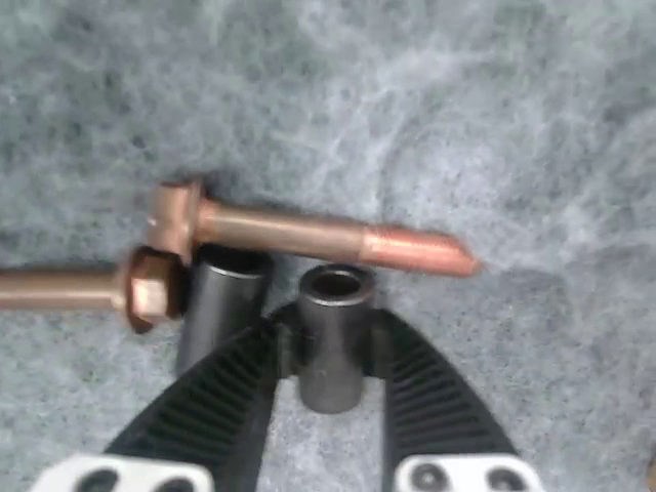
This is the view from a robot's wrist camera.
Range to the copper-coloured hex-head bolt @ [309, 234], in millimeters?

106 millimeters

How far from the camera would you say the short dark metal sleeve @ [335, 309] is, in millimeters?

105 millimeters

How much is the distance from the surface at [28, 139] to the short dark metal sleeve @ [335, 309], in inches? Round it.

3 inches

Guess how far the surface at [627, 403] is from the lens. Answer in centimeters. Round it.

13 centimeters

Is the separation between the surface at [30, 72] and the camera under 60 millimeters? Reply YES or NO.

NO

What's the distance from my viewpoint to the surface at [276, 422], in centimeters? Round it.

13 centimeters

